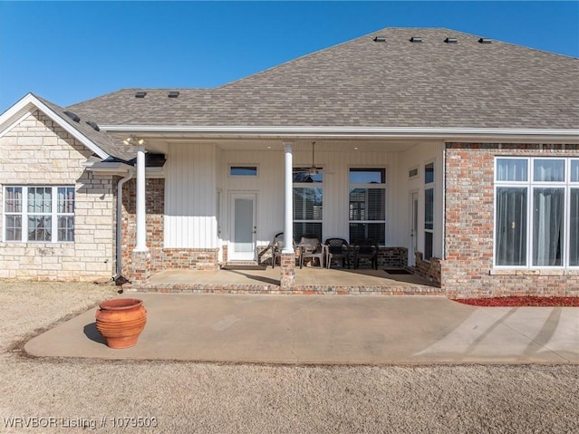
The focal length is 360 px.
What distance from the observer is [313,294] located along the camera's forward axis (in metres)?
7.90

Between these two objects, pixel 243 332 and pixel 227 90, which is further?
pixel 227 90

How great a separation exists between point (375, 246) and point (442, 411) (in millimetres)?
7541

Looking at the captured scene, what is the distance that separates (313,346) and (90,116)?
1113cm

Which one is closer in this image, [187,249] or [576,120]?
[576,120]

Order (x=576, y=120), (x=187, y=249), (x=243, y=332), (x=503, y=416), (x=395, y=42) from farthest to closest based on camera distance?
(x=395, y=42), (x=187, y=249), (x=576, y=120), (x=243, y=332), (x=503, y=416)

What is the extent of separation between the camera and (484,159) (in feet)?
25.8

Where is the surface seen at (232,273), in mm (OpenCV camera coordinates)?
(-1536, 1512, 9764)

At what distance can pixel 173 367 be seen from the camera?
172 inches

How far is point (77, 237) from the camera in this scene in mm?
9407

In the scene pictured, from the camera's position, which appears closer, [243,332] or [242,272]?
[243,332]

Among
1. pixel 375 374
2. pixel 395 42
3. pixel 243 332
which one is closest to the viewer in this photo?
pixel 375 374

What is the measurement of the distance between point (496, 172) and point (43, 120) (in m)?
11.1

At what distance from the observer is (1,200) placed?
31.3ft

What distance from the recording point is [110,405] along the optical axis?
11.6 feet

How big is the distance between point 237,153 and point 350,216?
4.01 meters

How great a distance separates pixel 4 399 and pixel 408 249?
9735mm

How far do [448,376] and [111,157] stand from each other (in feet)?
29.0

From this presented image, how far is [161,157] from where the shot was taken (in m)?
10.3

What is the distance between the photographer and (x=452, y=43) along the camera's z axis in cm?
1188

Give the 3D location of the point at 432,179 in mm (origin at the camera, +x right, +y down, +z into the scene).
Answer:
(3450, -895, 8746)

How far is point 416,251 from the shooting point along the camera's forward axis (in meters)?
10.0

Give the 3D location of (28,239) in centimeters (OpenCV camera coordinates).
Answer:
(-687, 60, 954)
